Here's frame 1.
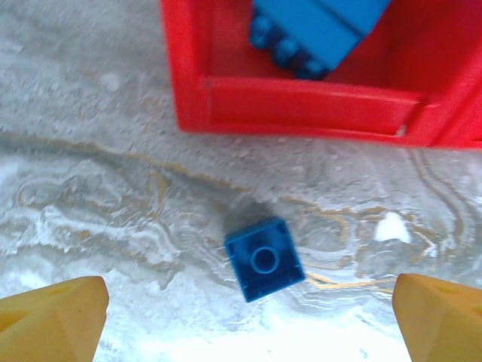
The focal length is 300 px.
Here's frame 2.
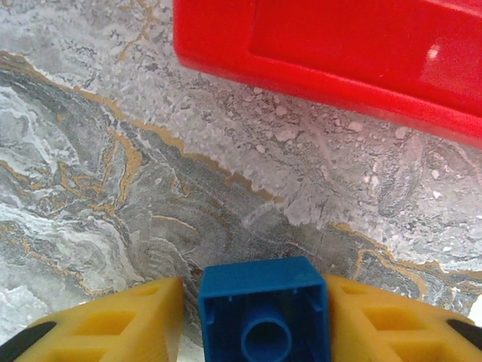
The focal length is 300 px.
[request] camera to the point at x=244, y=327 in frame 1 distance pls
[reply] It's about 16.4 centimetres away.
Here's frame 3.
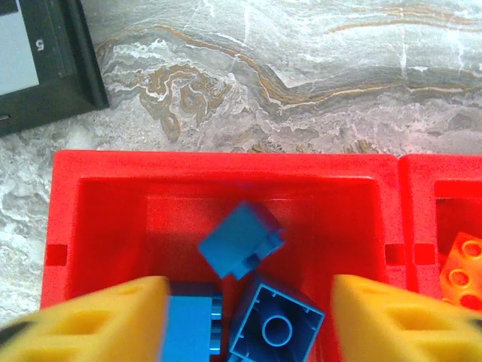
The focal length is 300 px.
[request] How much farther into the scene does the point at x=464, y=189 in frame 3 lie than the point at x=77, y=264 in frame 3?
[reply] 2.9 centimetres.
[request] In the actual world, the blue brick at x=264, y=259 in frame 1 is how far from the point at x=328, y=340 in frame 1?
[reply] ~6.8 centimetres
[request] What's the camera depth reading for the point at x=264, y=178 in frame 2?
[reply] Depth: 9.4 centimetres.
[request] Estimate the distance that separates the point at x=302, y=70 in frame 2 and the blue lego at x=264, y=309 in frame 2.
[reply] Somewhere around 5.9 centimetres.
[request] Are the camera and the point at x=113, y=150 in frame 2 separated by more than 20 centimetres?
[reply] no
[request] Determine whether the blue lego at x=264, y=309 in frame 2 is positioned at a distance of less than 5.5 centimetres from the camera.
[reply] no
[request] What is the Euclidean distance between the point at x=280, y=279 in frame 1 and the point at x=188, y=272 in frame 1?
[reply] I'd say 5.2 centimetres.
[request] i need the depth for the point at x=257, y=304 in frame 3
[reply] Around 14.3 centimetres.
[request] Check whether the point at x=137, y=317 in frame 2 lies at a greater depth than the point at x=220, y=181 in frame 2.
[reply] no
